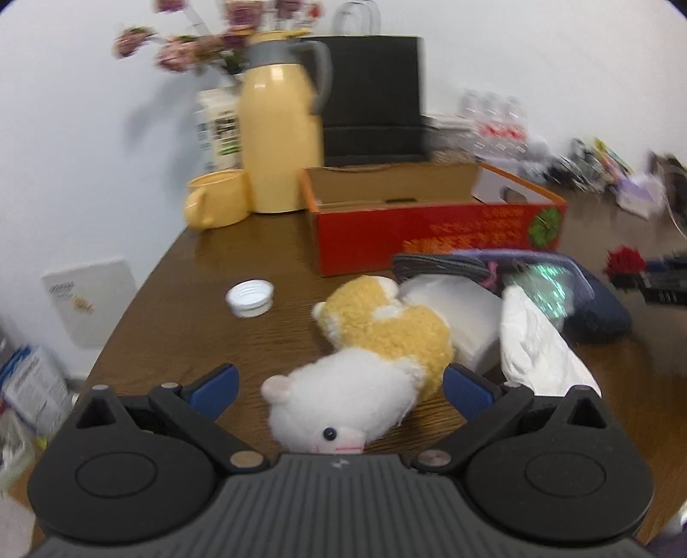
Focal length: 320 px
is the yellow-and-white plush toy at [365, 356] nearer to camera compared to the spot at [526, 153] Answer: yes
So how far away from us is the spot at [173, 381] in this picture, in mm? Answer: 218mm
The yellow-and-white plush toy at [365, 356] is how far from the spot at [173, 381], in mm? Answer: 158mm
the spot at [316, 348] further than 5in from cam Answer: yes
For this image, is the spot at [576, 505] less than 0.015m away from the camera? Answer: no
